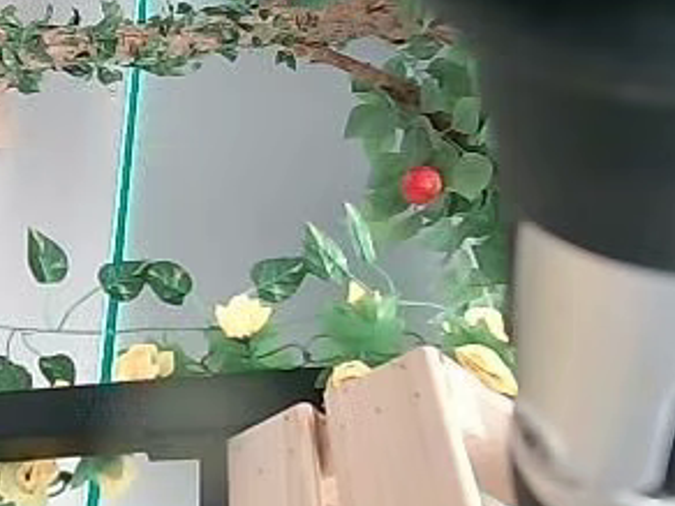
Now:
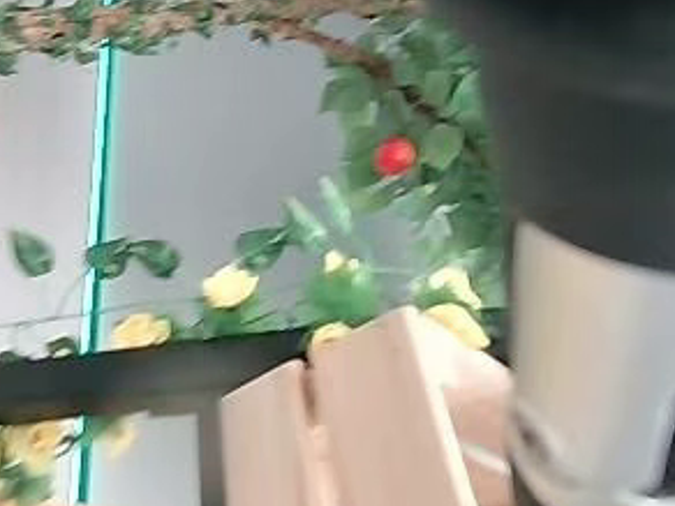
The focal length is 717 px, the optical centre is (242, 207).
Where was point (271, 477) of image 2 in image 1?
out of view
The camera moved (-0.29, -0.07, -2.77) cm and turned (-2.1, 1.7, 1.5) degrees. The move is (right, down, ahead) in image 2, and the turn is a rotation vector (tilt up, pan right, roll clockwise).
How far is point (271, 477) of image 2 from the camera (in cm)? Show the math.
Same point in image 1: out of view, so can't triangulate
Depth ≈ 29.1 cm
